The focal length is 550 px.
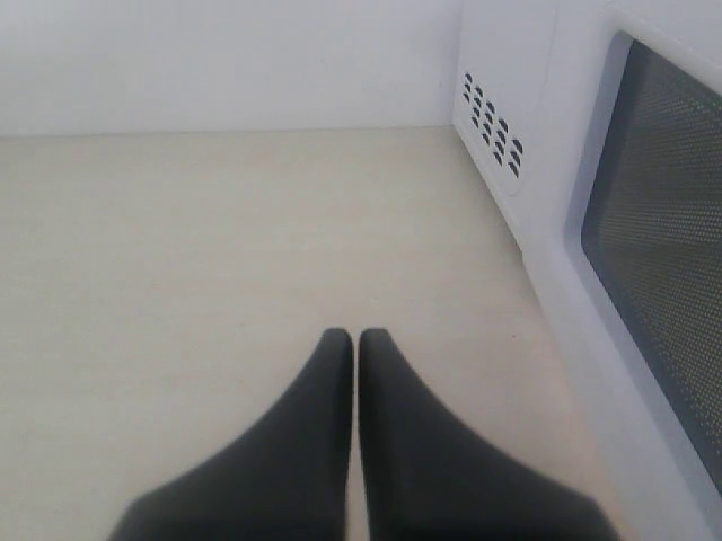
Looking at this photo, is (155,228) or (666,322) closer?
(666,322)

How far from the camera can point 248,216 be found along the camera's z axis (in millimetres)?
514

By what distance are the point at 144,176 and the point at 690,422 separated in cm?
52.2

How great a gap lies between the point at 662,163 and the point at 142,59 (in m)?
0.535

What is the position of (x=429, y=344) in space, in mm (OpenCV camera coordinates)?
(48, 67, 375)

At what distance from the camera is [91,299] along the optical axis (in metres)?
0.418

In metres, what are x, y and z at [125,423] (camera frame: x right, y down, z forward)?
(-0.135, 0.103, 0.326)

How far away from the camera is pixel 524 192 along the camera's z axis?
43.0cm

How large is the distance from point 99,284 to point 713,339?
40.0 cm

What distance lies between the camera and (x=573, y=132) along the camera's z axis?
0.340 m

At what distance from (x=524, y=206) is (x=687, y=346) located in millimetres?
201

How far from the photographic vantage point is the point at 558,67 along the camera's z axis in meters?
0.358

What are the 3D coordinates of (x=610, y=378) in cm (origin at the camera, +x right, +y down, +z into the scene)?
(12.8, 6.7, 28.4)

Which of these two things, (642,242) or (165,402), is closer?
(642,242)

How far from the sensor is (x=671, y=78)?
24.1cm

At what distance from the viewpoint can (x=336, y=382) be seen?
0.090 m

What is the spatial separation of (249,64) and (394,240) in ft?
0.925

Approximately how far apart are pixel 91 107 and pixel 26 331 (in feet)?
1.090

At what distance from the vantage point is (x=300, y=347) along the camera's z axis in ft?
1.228

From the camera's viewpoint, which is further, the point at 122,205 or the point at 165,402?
the point at 122,205

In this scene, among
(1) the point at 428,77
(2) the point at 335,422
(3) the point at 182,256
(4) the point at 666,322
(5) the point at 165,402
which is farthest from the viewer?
(1) the point at 428,77

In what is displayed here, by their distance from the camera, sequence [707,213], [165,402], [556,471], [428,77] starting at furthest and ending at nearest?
[428,77] > [165,402] > [556,471] > [707,213]

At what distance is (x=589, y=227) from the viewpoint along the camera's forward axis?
33.7 cm
